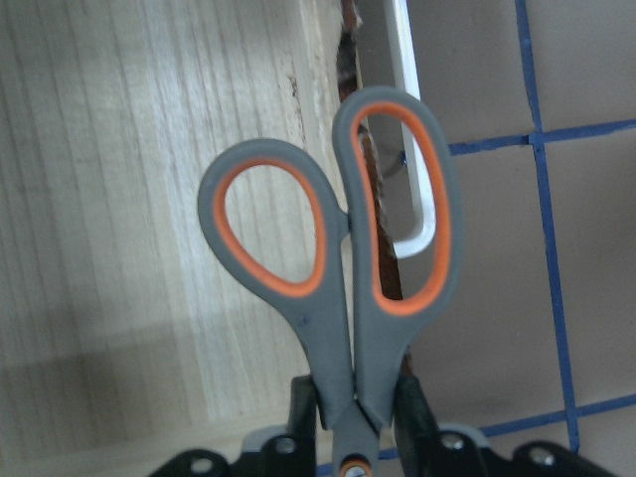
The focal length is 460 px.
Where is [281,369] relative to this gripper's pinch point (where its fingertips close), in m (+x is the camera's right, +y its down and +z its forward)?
(-0.033, 0.014, 0.094)

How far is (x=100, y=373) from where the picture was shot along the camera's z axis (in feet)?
0.80

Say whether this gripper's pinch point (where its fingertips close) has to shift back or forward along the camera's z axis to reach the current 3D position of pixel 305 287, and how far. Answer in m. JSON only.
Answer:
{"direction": "back", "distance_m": 0.021}

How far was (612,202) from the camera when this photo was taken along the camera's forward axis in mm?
392

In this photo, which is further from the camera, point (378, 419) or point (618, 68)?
point (618, 68)

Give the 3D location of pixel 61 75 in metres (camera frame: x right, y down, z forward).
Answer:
(-0.129, -0.083, 0.230)

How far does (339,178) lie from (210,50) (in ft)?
0.31

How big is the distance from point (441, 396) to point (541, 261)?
14.1 cm

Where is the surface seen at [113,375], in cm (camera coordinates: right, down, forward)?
(-10.9, 7.2, 24.5)

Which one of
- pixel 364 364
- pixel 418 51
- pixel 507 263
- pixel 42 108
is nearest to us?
pixel 364 364

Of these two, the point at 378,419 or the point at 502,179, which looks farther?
the point at 502,179

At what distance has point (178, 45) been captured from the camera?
0.24 metres

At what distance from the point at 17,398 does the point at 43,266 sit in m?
0.07

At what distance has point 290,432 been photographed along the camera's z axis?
120 mm

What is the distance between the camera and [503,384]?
1.297ft

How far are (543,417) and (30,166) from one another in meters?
0.43

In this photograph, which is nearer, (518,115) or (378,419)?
(378,419)

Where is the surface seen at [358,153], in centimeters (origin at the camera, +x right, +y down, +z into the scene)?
(1.2, -2.6, 13.6)

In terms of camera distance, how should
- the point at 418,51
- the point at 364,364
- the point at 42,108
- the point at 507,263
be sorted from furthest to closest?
the point at 507,263
the point at 418,51
the point at 42,108
the point at 364,364

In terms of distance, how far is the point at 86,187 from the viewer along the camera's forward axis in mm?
234

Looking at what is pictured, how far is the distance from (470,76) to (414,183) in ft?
0.56

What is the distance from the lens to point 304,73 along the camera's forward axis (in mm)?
230

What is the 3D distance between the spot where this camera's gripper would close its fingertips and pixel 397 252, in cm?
9.5

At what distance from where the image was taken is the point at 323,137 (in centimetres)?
23.4

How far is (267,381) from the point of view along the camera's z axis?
0.835 feet

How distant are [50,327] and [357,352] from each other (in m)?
0.17

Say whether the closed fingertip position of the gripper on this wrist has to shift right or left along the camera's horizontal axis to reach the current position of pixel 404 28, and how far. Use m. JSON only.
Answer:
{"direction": "right", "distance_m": 0.030}
